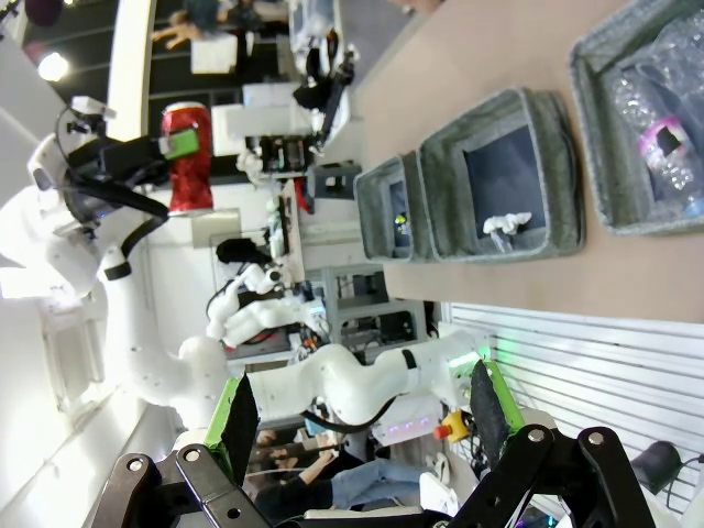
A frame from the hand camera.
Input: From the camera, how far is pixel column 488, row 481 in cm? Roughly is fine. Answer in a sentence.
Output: The camera sees pixel column 488, row 481 at a depth of 8 centimetres.
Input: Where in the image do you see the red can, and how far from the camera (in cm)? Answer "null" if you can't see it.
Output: column 188, row 155, 41 centimetres
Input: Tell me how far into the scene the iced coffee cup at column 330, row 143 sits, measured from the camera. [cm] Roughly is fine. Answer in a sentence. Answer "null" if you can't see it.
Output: null
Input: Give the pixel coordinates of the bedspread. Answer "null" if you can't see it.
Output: null
